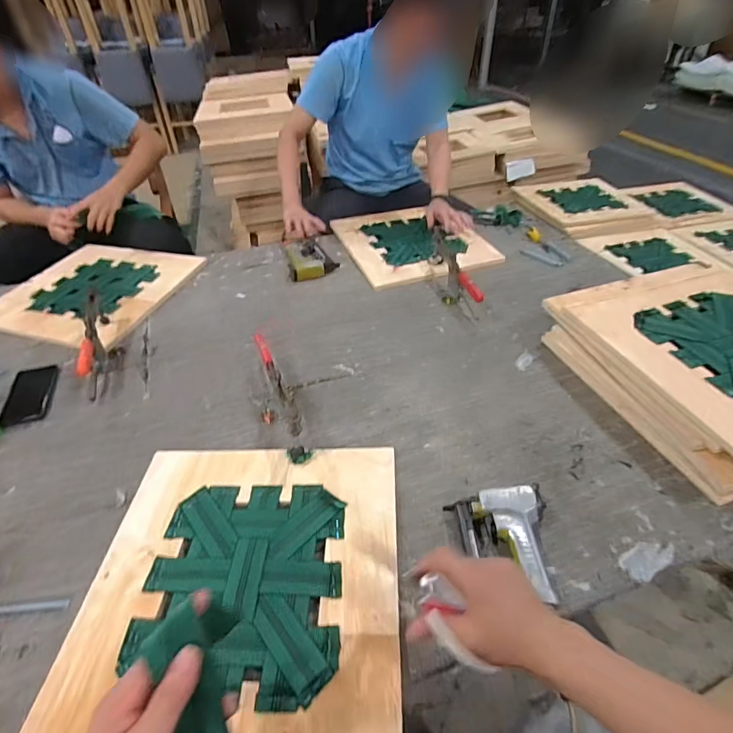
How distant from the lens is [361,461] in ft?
2.410

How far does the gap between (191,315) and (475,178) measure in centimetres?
164.6

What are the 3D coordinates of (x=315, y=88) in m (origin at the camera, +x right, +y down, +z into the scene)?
(-0.168, -0.910, 1.452)

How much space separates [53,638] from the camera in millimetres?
554

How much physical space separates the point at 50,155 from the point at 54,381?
0.872 metres

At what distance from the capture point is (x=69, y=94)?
1282 mm

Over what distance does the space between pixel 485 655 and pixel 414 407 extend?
45.3 cm

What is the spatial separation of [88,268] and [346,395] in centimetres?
90.2

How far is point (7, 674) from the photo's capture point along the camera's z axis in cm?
52.4

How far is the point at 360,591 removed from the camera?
0.572 meters

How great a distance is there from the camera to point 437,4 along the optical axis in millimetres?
1290

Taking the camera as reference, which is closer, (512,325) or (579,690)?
(579,690)

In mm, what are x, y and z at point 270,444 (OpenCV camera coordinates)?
(-168, 137, 775)

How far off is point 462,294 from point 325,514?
26.04 inches

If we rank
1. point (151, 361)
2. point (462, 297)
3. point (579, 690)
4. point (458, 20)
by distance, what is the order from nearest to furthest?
point (579, 690), point (151, 361), point (462, 297), point (458, 20)

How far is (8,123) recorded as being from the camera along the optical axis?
4.166 feet

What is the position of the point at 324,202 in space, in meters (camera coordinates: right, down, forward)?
(-0.154, -0.601, 1.626)

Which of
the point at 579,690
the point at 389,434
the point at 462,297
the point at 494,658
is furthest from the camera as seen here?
the point at 462,297

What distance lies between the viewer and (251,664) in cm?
51.5

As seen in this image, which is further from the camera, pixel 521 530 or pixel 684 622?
pixel 684 622

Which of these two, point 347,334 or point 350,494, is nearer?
point 350,494

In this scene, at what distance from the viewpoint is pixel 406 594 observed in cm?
56.9

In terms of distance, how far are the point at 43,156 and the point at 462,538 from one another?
1.607 m
